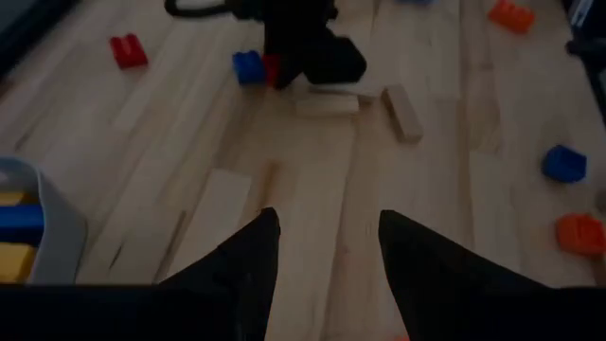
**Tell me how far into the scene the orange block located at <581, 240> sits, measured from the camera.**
~11.8 in.

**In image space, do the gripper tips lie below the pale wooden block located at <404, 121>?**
Yes.

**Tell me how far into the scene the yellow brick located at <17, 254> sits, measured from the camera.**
~7.8 in.

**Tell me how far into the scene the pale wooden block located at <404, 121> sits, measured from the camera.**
~13.9 in.

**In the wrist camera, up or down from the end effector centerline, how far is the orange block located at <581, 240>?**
Down 4.3 in.

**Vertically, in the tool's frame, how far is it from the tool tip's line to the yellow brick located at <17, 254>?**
Down 2.5 in.

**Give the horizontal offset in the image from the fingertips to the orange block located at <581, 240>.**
Right 10.4 in.

